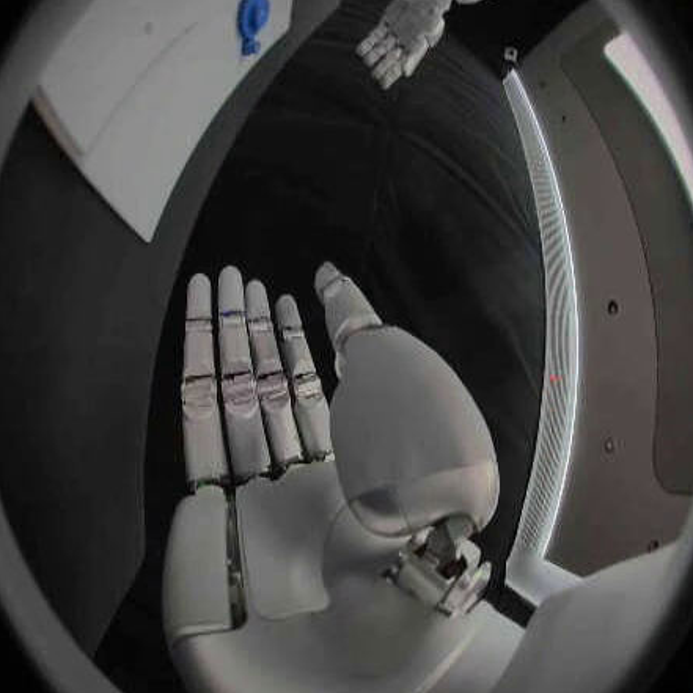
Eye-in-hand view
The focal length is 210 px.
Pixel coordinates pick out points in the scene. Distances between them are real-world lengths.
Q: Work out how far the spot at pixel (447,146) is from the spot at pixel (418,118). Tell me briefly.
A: approx 20.6cm
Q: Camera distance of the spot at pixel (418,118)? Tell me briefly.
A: Maybe 85.7cm.
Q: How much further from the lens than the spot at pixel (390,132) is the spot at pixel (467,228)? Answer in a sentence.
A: Depth difference is 12.9cm.
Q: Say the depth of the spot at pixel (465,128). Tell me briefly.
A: Somewhere near 99.6cm.
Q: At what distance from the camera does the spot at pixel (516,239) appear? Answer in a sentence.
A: It's about 108.0cm away.
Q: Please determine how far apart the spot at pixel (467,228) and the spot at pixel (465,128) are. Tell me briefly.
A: Roughly 72.6cm.
